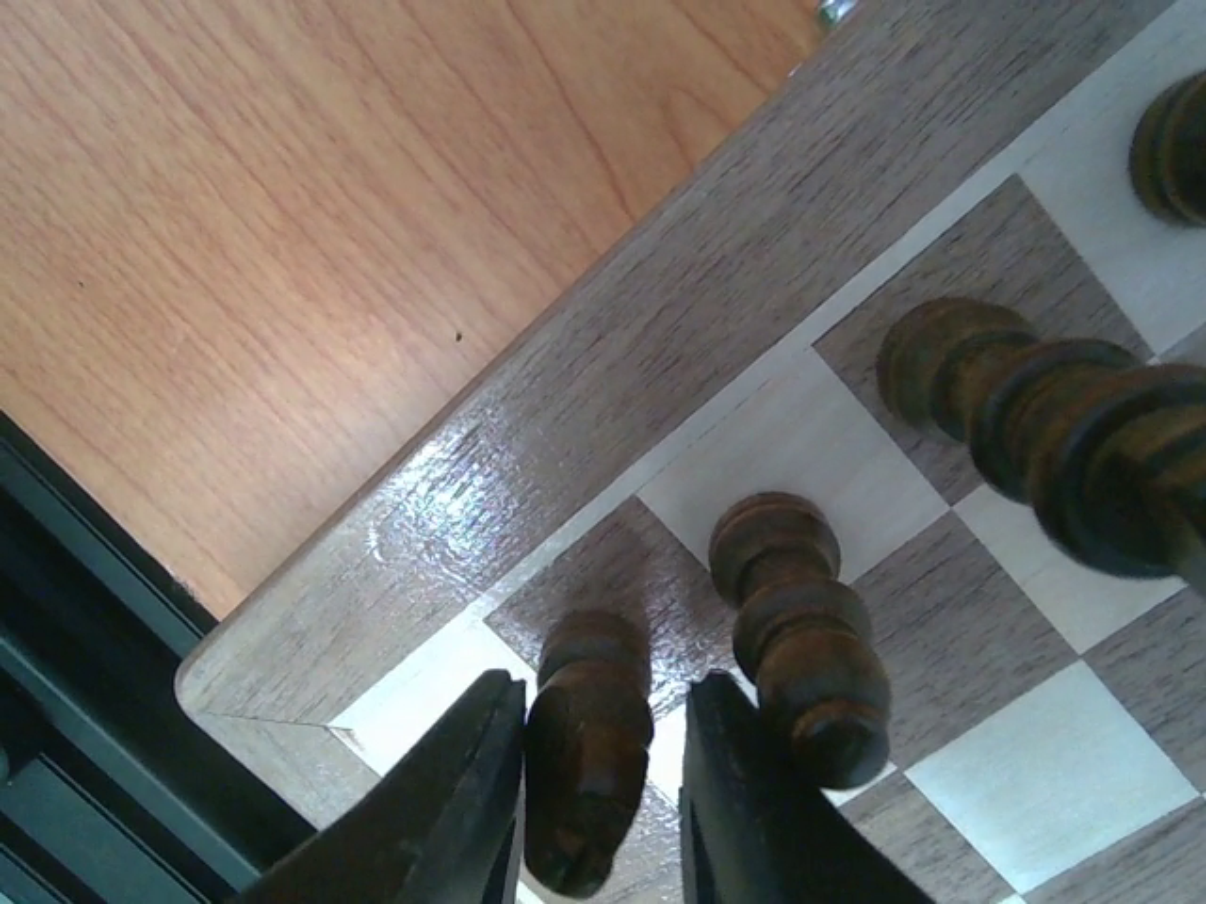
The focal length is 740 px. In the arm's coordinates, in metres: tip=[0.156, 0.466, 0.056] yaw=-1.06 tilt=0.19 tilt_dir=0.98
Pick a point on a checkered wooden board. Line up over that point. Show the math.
Checkered wooden board: at (1044, 780)
Going straight down, the gripper lands at: (612, 712)
Error right in the picture ≈ 0.064 m
Error up in the picture ≈ -0.020 m
Picture right, in the arm's axes = (cos(yaw), sin(yaw)) = (cos(-1.06), sin(-1.06)) = (0.489, -0.872)
Picture up, in the arm's axes = (-sin(yaw), cos(yaw)) = (0.872, 0.489)
Move = error right * picture right + error up * picture up = 0.064 * (0.489, -0.872) + (-0.020) * (0.872, 0.489) = (0.014, -0.066) m
New position = tip + move = (0.156, 0.466) + (0.014, -0.066) = (0.170, 0.400) m
Length of the move = sqrt(0.014^2 + (-0.066)^2) = 0.067 m
Already lined up (within 0.02 m)? 0.067 >= 0.02, so no
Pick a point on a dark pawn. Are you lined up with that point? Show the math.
Dark pawn: at (801, 635)
Going straight down, the gripper lands at: (612, 712)
Error right in the picture ≈ 0.020 m
Error up in the picture ≈ 0.021 m
Picture right, in the arm's axes = (cos(yaw), sin(yaw)) = (cos(-1.06), sin(-1.06)) = (0.489, -0.872)
Picture up, in the arm's axes = (-sin(yaw), cos(yaw)) = (0.872, 0.489)
Move = error right * picture right + error up * picture up = 0.020 * (0.489, -0.872) + 0.021 * (0.872, 0.489) = (0.028, -0.007) m
New position = tip + move = (0.156, 0.466) + (0.028, -0.007) = (0.184, 0.459) m
Length of the move = sqrt(0.028^2 + (-0.007)^2) = 0.029 m
Lined up (within 0.02 m)? 0.029 >= 0.02, so no
